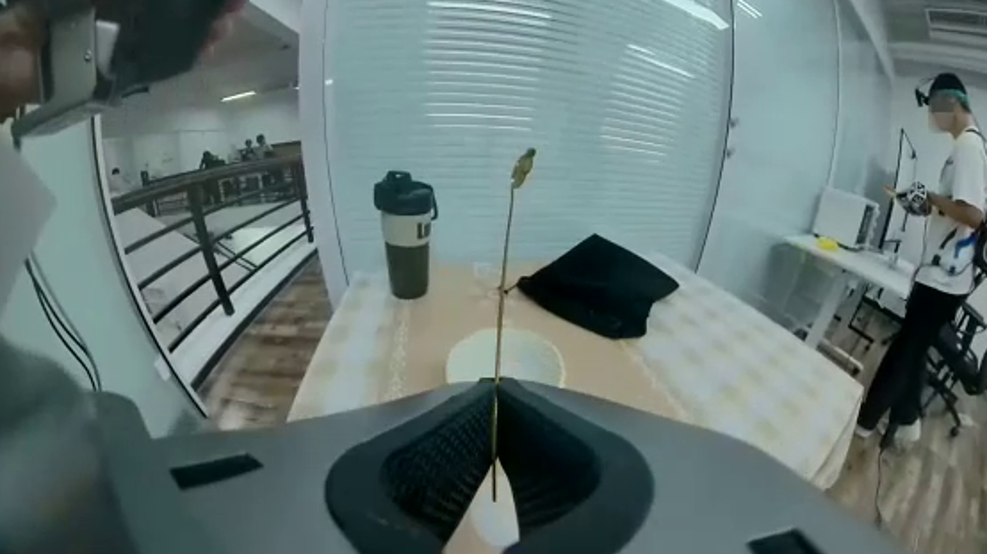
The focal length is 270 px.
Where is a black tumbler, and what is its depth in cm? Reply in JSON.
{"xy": [407, 203], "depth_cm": 37.8}
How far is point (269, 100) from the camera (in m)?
3.943
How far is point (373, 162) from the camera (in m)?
0.529
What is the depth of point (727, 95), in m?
0.600
